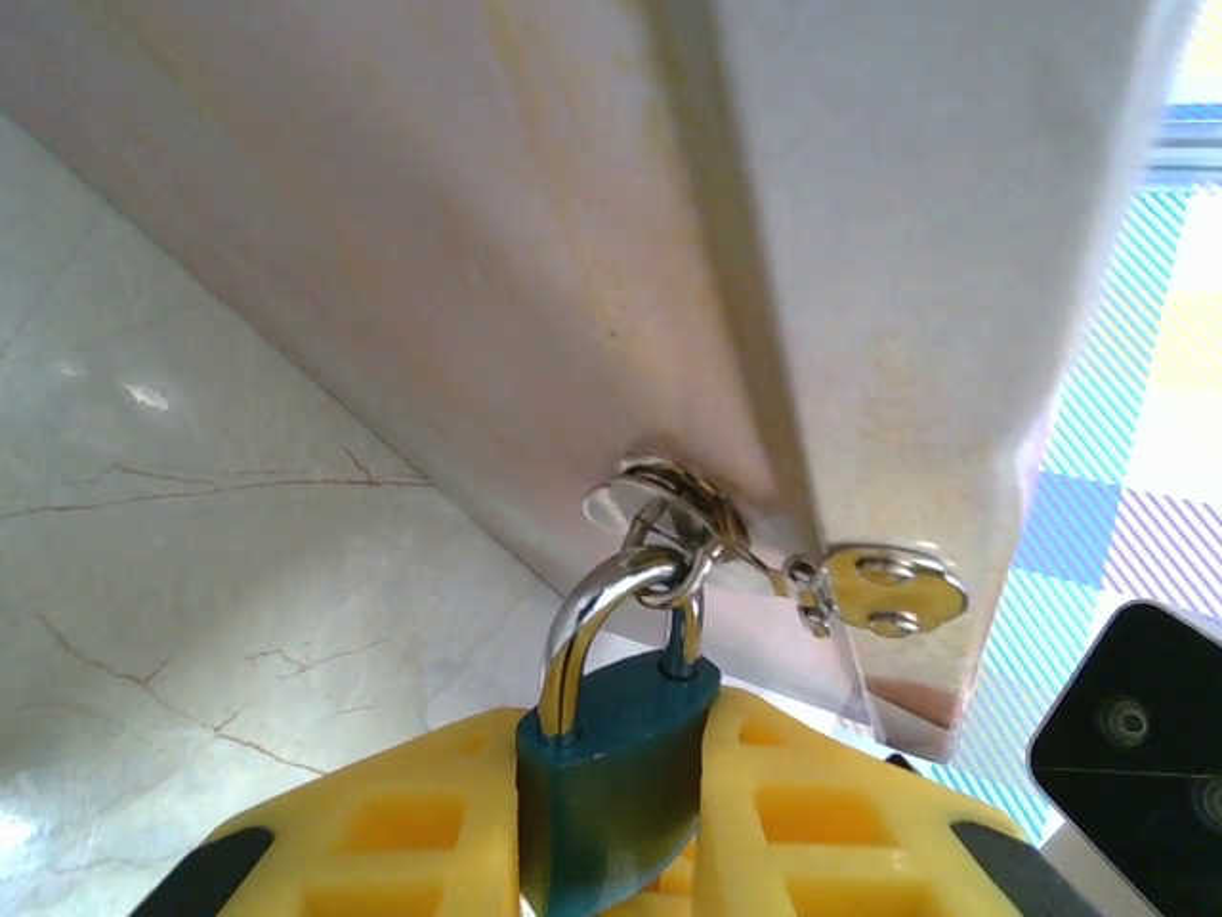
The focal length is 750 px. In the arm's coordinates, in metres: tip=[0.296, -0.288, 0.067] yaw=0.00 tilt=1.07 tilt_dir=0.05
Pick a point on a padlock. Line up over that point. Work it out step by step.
Padlock: pixel (615, 765)
Going straight down, the gripper lands at: (329, 635)
Offset right in the picture ≈ -0.012 m (measured in the arm's xy plane; from this camera angle, the point appears right of the landing spot)
Offset up in the picture ≈ 0.011 m (measured in the arm's xy plane; from this camera angle, the point appears below the landing spot)
Picture right, in the arm's axes = (cos(yaw), sin(yaw)) = (cos(0.00), sin(0.00)) = (1.000, 0.000)
Picture up, in the arm's axes = (-sin(yaw), cos(yaw)) = (0.000, 1.000)
Move = offset right × picture right + offset up × picture up = -0.012 × (1.000, 0.000) + 0.011 × (0.000, 1.000) = (-0.012, 0.011) m
New position = tip + move = (0.296, -0.288) + (-0.012, 0.011) = (0.284, -0.277) m
Distance to move = √((-0.012)² + 0.011²) = 0.016 m
Lined up already (within 0.02 m)? 0.016 < 0.02, so yes
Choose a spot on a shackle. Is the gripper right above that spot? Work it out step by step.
Shackle: pixel (573, 631)
Going straight down, the gripper lands at: (329, 635)
Offset right in the picture ≈ -0.009 m (measured in the arm's xy plane; from this camera angle, the point appears right of the landing spot)
Offset up in the picture ≈ 0.023 m
Picture right, in the arm's axes = (cos(yaw), sin(yaw)) = (cos(0.00), sin(0.00)) = (1.000, 0.000)
Picture up, in the arm's axes = (-sin(yaw), cos(yaw)) = (0.000, 1.000)
Move = offset right × picture right + offset up × picture up = -0.009 × (1.000, 0.000) + 0.023 × (0.000, 1.000) = (-0.009, 0.023) m
New position = tip + move = (0.296, -0.288) + (-0.009, 0.023) = (0.287, -0.265) m
Distance to move = √((-0.009)² + 0.023²) = 0.025 m
Lined up (within 0.02 m)? 0.025 ≥ 0.02, so no
